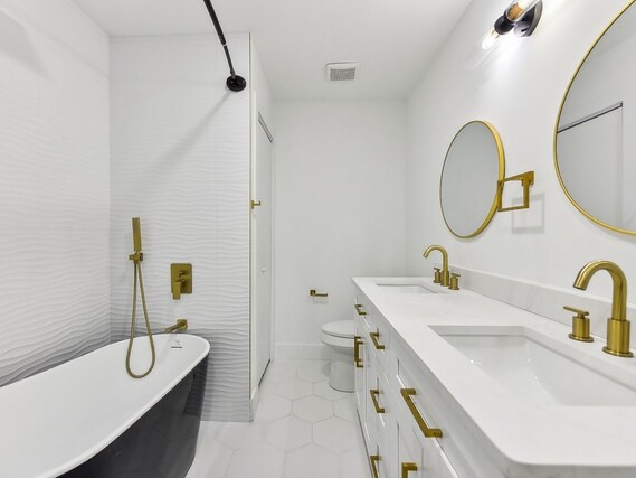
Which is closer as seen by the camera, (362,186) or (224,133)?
(224,133)

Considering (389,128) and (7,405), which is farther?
(389,128)

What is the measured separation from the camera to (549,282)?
1111 mm

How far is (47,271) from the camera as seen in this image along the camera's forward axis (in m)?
1.38

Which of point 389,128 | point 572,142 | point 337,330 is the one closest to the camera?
point 572,142

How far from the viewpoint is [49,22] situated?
1396mm

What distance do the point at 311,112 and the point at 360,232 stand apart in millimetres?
1160

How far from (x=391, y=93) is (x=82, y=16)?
2.17m

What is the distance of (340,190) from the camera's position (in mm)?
2683

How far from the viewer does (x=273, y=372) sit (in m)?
2.43

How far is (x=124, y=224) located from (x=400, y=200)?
2151 millimetres

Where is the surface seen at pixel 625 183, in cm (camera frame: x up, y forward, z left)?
(15, 84, -83)

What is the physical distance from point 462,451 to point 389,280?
138cm

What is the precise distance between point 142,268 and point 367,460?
1662 millimetres

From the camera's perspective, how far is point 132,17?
5.33 feet

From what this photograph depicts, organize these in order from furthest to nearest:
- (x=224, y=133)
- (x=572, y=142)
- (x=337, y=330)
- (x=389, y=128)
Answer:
(x=389, y=128)
(x=337, y=330)
(x=224, y=133)
(x=572, y=142)

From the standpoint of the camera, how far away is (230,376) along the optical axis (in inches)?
71.1

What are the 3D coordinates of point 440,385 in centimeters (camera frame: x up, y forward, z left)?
(-29, 59, -24)

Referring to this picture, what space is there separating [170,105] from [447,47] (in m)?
1.76

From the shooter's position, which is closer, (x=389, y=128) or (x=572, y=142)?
(x=572, y=142)

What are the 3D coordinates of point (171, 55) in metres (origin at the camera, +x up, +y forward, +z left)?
(1.13, 1.79, 0.91)

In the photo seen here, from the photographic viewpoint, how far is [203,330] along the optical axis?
5.93ft

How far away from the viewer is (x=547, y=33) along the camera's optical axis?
1.12m
